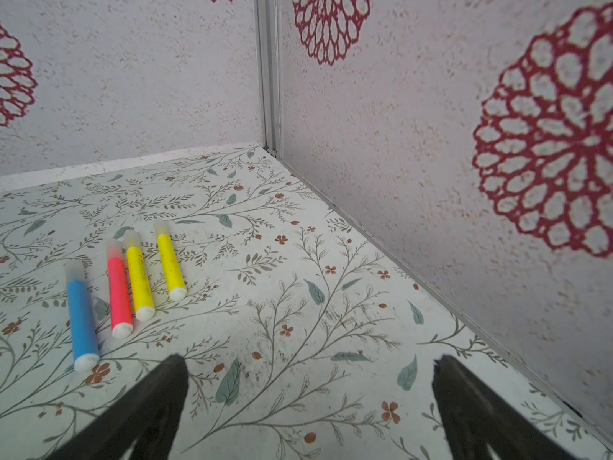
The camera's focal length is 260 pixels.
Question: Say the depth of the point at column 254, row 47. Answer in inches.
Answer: about 20.8 in

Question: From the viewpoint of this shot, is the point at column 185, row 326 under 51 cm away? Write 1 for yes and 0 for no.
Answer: 1

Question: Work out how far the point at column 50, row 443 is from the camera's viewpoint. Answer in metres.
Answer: about 0.179 m

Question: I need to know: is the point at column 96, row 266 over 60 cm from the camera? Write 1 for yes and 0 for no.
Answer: 0

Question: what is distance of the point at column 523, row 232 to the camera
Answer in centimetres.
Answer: about 23.6 cm

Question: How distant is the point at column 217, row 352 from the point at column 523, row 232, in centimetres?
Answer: about 29.8 cm

